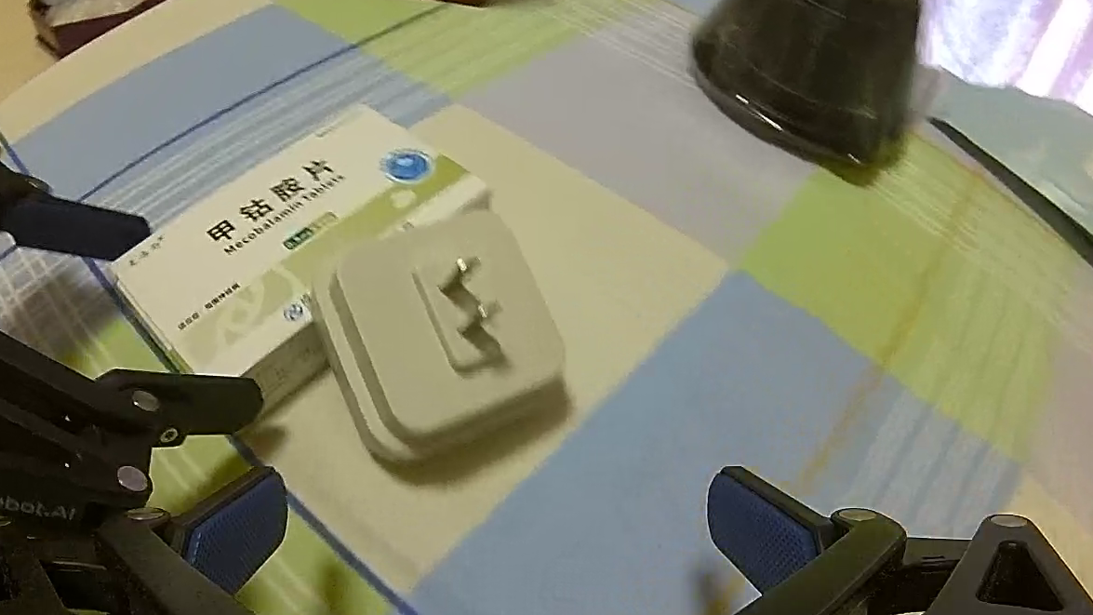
Set the gripper width for the white plug seen at (443, 340): how wide is it (centimeters)? Round it. Digits only. 6
how far away is the cardboard box seen at (220, 286) from the white plug seen at (443, 340)
In centimeters, please. Round it. Digits only. 8
